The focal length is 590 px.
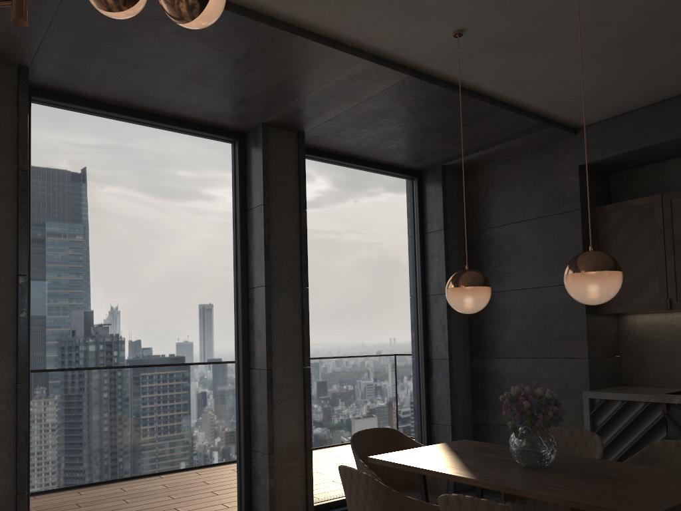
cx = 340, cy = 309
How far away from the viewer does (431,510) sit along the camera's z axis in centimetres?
241

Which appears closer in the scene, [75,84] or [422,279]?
[75,84]

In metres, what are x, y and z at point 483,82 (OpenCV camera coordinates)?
(0.94, -1.49, 3.85)

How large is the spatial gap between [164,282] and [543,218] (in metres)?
3.13

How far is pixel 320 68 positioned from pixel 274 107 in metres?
0.65

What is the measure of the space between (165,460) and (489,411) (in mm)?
2916

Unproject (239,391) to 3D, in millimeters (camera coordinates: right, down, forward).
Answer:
(-753, 614, 4390)

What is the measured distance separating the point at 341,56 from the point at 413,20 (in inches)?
18.6

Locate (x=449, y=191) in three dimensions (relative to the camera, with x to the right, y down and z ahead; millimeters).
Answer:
(1028, -1116, 5554)

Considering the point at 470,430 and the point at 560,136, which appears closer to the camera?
the point at 560,136

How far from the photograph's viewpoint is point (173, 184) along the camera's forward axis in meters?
4.18

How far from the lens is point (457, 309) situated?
122 inches

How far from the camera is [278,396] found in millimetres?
4282

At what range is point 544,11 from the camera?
3.03 meters

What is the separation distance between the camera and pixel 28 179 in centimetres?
357

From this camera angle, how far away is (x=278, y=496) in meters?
4.22

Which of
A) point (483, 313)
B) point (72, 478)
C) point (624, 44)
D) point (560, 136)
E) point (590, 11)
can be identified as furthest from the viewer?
point (483, 313)

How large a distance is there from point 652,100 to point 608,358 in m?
2.00

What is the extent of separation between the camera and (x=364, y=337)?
16.9 ft

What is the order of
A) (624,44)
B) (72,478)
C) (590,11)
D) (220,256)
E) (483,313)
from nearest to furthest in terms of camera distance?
(590,11) < (624,44) < (72,478) < (220,256) < (483,313)

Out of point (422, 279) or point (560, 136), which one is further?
point (422, 279)

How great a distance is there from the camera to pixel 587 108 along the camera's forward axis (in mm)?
4342

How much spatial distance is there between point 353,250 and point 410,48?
2.05 m
